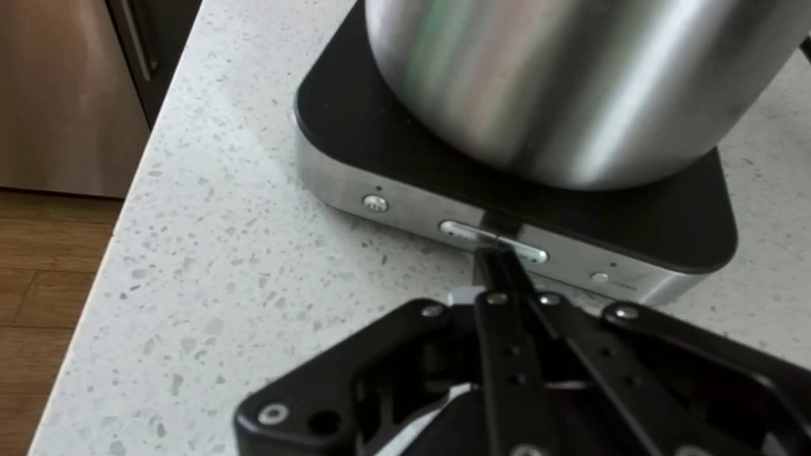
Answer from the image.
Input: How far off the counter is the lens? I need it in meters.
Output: about 0.153 metres
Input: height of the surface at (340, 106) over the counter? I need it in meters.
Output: about 0.037 metres
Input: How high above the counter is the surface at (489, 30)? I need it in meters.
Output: about 0.082 metres
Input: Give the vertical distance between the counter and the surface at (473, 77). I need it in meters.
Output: about 0.067 metres
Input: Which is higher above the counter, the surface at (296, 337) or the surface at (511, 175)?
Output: the surface at (511, 175)
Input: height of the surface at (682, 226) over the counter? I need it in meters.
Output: about 0.037 metres
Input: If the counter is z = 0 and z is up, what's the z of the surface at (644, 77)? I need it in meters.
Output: about 0.085 metres
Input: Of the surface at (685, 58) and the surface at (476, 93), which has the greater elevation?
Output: the surface at (685, 58)
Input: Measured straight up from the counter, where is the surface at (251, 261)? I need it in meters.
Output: about 0.000 metres
